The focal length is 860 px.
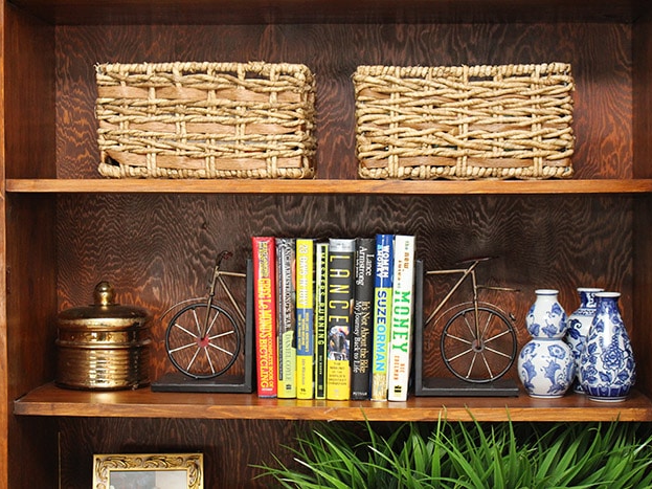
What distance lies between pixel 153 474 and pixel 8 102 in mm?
765

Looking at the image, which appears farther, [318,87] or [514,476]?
[318,87]

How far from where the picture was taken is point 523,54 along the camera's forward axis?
1.72 m

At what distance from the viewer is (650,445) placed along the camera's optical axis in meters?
1.50

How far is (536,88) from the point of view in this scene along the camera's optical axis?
1505 millimetres

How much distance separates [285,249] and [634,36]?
0.81 metres

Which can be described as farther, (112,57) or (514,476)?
(112,57)

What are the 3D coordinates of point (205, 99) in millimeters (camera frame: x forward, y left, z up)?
(1533, 215, 258)

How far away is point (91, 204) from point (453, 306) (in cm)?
78

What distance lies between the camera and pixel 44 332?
169cm

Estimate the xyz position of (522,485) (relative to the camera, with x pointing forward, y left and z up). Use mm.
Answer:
(1384, -319, -391)

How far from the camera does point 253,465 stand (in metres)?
1.65

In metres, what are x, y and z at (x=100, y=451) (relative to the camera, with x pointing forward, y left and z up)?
(1.78, 0.47, -0.43)

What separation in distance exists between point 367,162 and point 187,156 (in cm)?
32

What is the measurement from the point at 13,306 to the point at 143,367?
28 centimetres

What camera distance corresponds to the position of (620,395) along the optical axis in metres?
1.53

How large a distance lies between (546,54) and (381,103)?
1.41 feet

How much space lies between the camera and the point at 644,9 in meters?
1.59

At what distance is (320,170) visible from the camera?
175 centimetres

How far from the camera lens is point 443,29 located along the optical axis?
5.68ft
